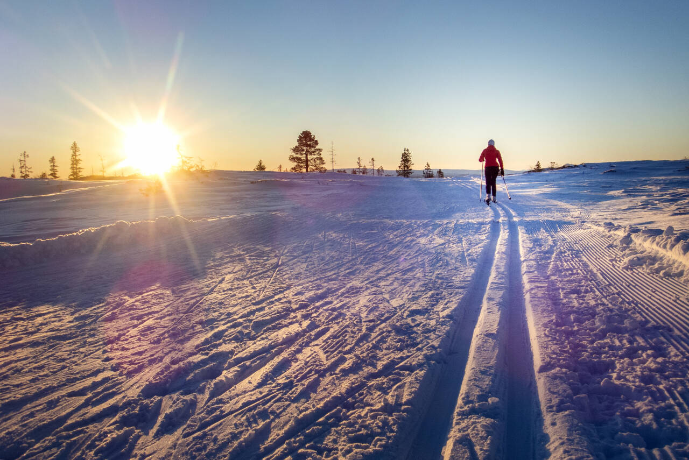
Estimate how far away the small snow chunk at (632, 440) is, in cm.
162.1
